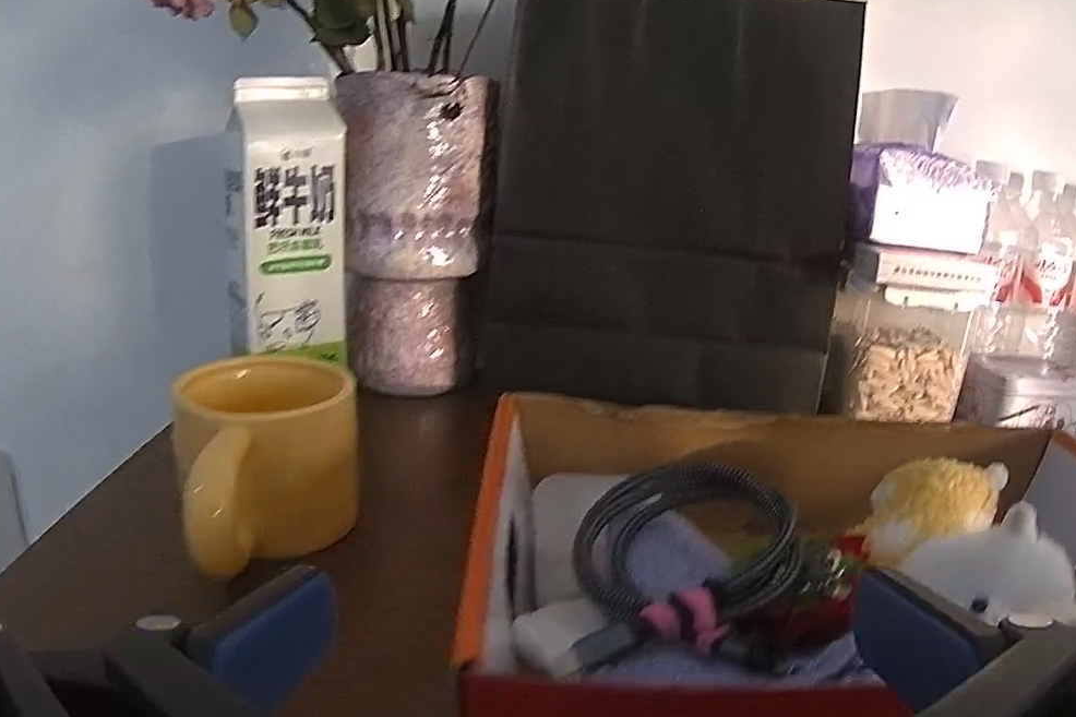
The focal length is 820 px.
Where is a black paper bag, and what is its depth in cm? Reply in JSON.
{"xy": [667, 191], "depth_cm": 56.9}
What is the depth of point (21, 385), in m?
0.72
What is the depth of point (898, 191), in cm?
53.8
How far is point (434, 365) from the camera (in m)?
0.61
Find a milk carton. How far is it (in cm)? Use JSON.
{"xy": [290, 218], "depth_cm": 51.2}
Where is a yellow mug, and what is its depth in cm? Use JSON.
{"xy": [269, 475], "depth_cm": 35.2}
